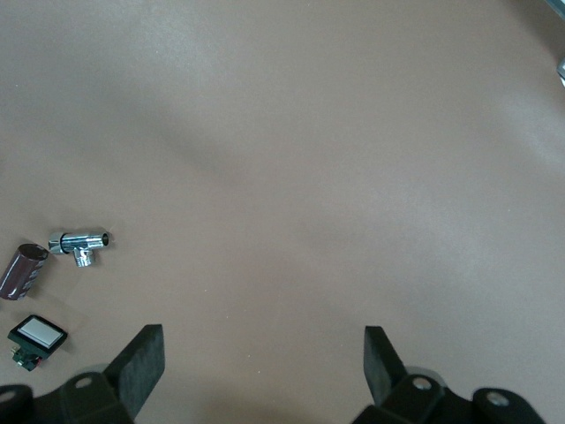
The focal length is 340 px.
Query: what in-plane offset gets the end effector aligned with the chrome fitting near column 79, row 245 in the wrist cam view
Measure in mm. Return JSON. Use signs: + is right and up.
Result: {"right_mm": -219, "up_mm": 11}
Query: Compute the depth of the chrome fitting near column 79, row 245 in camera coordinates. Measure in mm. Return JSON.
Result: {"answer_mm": 378}
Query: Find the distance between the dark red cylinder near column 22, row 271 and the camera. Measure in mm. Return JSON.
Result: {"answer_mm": 380}
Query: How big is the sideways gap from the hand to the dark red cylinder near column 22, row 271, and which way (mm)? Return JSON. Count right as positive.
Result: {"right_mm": -284}
